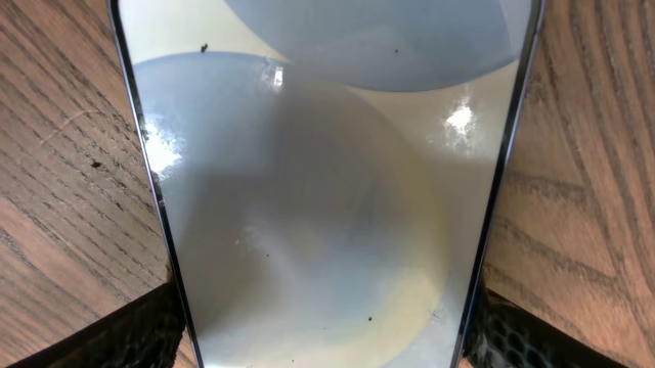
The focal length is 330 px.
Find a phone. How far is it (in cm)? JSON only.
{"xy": [325, 108], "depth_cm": 6.3}
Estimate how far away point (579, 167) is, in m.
0.079
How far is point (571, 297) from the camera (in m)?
0.095
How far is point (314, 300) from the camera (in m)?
0.081
